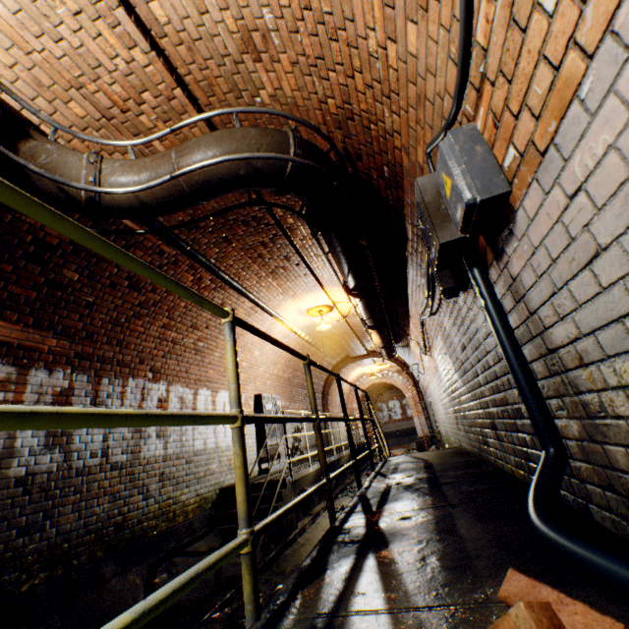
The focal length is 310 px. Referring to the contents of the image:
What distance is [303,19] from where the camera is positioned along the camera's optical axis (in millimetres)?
2129

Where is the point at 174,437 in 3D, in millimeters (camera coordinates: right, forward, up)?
(-2380, 5344, -2096)

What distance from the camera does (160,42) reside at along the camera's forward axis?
265cm

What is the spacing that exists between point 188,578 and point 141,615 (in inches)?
6.9

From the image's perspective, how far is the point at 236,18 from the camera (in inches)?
93.2

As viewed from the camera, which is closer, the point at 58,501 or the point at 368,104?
the point at 368,104

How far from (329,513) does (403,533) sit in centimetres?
70

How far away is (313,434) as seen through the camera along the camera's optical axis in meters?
12.4

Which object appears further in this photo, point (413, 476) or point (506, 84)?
point (413, 476)

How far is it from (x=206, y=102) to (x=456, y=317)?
10.6 feet

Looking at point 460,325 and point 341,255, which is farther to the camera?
point 341,255

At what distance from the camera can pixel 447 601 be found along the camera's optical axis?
1.04m

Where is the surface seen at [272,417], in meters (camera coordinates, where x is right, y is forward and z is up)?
(-0.23, 1.73, -0.56)

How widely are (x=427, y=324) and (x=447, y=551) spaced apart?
12.7ft

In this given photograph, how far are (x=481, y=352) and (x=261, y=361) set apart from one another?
6.92 m

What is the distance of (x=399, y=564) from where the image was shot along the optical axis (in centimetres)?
138

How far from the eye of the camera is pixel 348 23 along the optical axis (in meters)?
1.92

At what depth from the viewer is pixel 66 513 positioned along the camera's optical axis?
3512 millimetres

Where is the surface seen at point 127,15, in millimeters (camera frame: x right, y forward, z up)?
(-1415, 2377, 2262)

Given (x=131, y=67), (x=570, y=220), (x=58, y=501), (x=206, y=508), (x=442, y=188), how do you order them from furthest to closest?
(x=206, y=508) → (x=58, y=501) → (x=131, y=67) → (x=442, y=188) → (x=570, y=220)

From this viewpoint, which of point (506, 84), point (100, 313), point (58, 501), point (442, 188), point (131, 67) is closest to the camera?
point (506, 84)

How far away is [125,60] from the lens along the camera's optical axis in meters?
2.63

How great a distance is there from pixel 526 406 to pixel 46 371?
466cm
